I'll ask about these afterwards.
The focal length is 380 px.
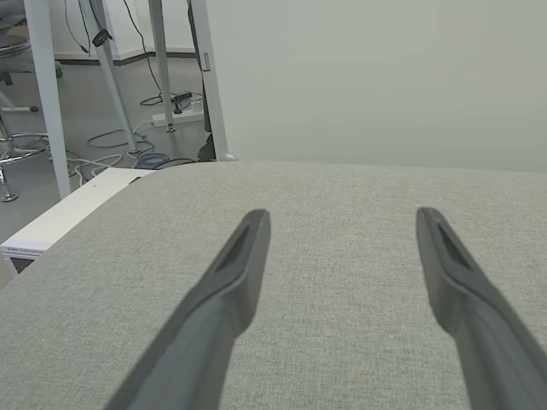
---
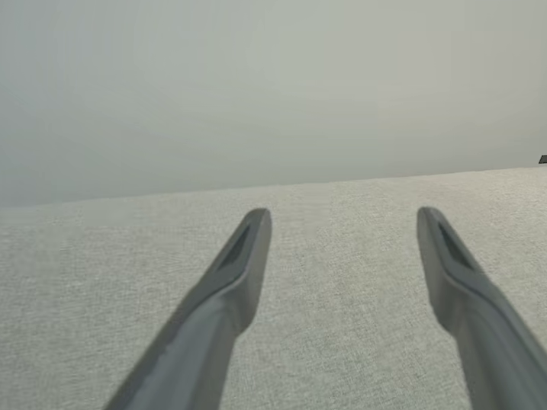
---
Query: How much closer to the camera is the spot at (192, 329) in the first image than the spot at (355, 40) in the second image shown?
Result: 18.2 in
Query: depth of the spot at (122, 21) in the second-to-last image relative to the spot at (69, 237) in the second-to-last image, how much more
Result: about 94.7 in
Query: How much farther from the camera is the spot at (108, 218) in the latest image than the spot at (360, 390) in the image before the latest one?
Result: 4.6 in
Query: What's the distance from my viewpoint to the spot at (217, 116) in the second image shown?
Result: about 22.7 in
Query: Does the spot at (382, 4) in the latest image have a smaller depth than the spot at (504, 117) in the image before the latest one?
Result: yes
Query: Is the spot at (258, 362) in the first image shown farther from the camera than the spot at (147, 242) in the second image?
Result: no
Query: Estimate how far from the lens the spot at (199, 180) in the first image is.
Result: about 19.7 in
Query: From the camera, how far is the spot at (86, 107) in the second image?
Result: about 21.6 in
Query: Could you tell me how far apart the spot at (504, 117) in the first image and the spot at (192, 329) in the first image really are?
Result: about 28.3 in
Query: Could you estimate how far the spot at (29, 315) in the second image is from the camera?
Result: about 9.7 in
